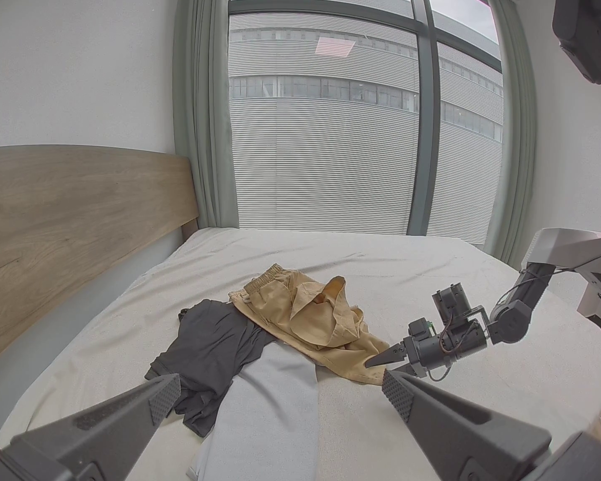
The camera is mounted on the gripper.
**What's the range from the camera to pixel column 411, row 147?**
154.0 centimetres

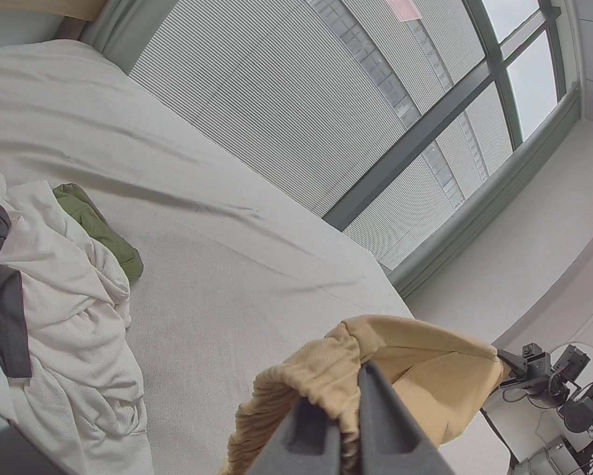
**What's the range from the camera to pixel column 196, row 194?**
57.6 centimetres

